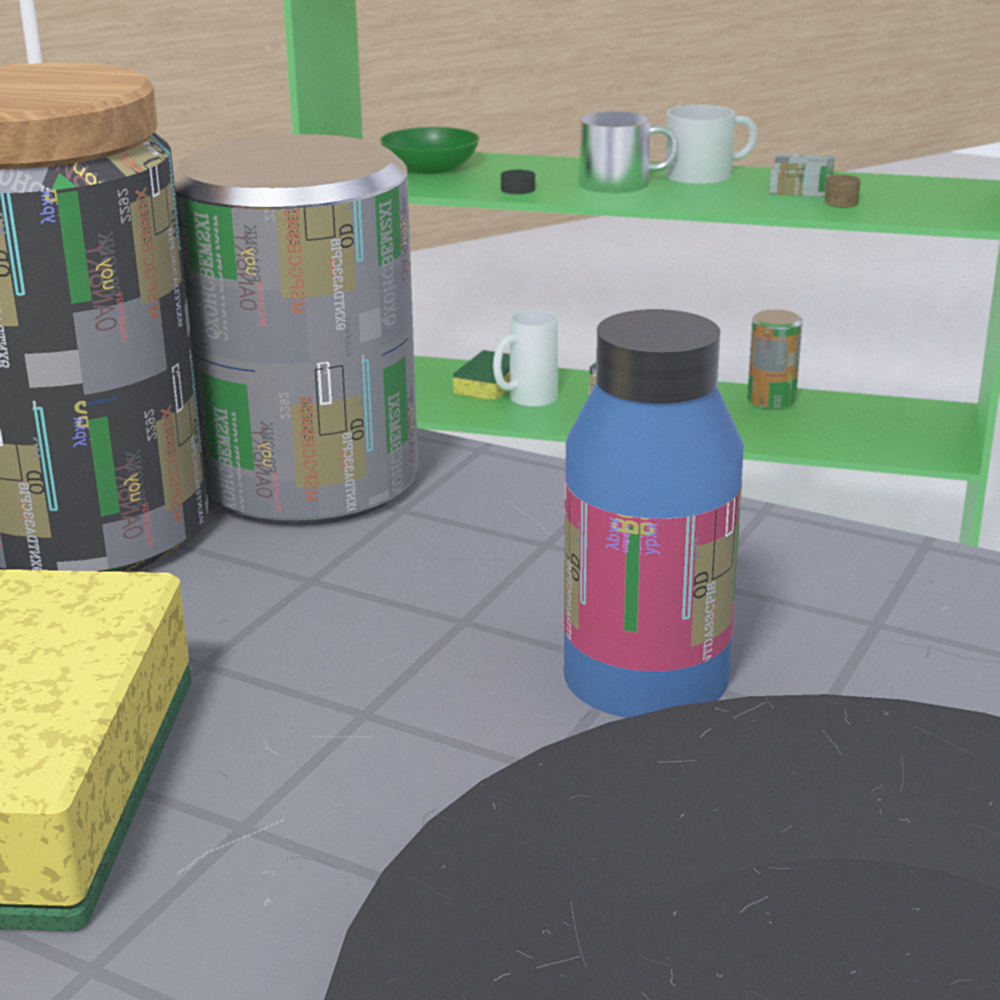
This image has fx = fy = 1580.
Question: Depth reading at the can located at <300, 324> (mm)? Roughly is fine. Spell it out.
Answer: Four hundred seventy-two millimetres

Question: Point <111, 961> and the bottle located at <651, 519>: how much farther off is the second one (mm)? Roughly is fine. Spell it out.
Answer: Fifty-one millimetres

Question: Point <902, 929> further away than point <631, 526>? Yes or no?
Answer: No

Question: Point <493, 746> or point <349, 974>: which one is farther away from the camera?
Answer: Point <493, 746>

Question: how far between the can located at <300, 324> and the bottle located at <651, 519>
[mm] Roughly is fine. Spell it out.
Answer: One hundred forty-five millimetres

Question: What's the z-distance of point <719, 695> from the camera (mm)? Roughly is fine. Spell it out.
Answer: Four hundred fourteen millimetres

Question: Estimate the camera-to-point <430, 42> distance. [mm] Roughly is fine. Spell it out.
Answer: Three thousand six hundred five millimetres

